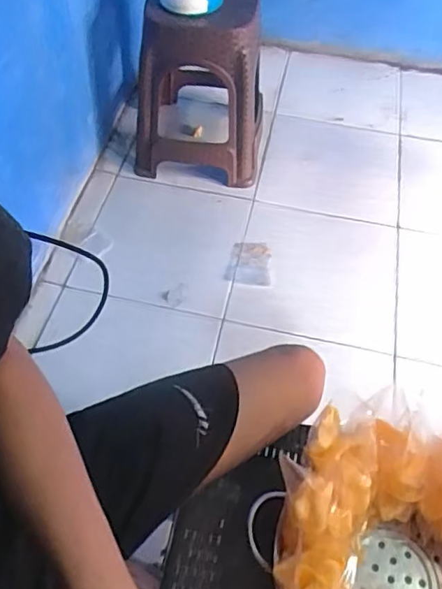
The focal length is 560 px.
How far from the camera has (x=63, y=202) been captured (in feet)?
4.72

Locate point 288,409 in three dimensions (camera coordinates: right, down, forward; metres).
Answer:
(0.078, 0.131, 0.657)

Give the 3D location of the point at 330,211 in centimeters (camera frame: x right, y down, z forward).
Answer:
(30.5, -23.3, 154.6)

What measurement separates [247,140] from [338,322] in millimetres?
550

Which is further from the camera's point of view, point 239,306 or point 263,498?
point 239,306

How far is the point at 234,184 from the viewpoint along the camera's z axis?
5.082 feet

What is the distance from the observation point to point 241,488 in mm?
701

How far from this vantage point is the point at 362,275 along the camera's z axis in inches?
56.86

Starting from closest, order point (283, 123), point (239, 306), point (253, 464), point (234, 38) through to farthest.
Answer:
point (253, 464) → point (234, 38) → point (239, 306) → point (283, 123)

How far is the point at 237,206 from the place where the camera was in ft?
5.06

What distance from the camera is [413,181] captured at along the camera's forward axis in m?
1.62

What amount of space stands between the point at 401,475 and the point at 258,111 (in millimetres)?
1226

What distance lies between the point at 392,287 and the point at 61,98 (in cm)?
96.4

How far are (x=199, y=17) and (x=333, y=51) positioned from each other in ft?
2.98

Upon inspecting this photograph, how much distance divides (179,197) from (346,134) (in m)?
0.59

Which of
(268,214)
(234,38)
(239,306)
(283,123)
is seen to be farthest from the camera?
(283,123)

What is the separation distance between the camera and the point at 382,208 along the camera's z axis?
1.55 meters

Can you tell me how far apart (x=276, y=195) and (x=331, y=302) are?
369mm

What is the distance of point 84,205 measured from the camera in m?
1.53

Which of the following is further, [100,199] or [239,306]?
[100,199]

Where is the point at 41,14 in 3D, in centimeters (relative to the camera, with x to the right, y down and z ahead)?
(-39.9, -62.2, 118.5)

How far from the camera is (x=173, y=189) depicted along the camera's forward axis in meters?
1.56

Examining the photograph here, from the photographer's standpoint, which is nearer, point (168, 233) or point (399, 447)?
point (399, 447)
